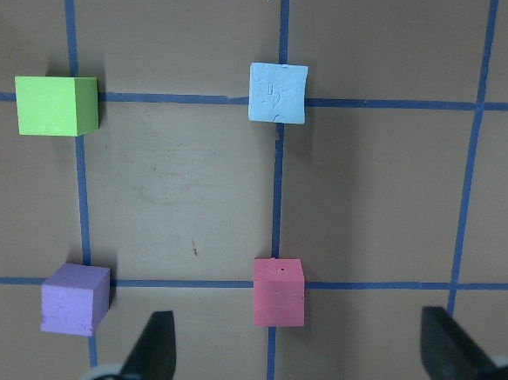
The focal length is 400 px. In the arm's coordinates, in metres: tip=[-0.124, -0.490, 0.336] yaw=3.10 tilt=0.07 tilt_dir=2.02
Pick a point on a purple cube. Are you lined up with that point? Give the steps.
Purple cube: at (74, 293)
Going straight down, the gripper lands at: (267, 172)
Offset right in the image ≈ -0.224 m
Offset up in the image ≈ -0.124 m
Image right, in the arm's axes = (cos(yaw), sin(yaw)) = (cos(3.10), sin(3.10)) = (-0.999, 0.042)
Image up, in the arm's axes = (-sin(yaw), cos(yaw)) = (-0.042, -0.999)
Move = offset right · image right + offset up · image up = -0.224 · (-0.999, 0.042) + (-0.124) · (-0.042, -0.999) = (0.229, 0.114) m
Target = tip + move = (-0.124, -0.490) + (0.229, 0.114) = (0.105, -0.376) m
Length of the move = √(0.229² + 0.114²) = 0.256 m
Lined up (within 0.02 m)? 0.256 ≥ 0.02, so no
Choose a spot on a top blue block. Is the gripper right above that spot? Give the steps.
Top blue block: at (277, 84)
Going straight down, the gripper lands at: (267, 172)
Offset right in the image ≈ 0.011 m
Offset up in the image ≈ 0.104 m
Image right, in the arm's axes = (cos(yaw), sin(yaw)) = (cos(3.10), sin(3.10)) = (-0.999, 0.042)
Image up, in the arm's axes = (-sin(yaw), cos(yaw)) = (-0.042, -0.999)
Move = offset right · image right + offset up · image up = 0.011 · (-0.999, 0.042) + 0.104 · (-0.042, -0.999) = (-0.015, -0.103) m
Target = tip + move = (-0.124, -0.490) + (-0.015, -0.103) = (-0.139, -0.593) m
Length of the move = √((-0.015)² + (-0.103)²) = 0.104 m
Lined up (within 0.02 m)? 0.104 ≥ 0.02, so no
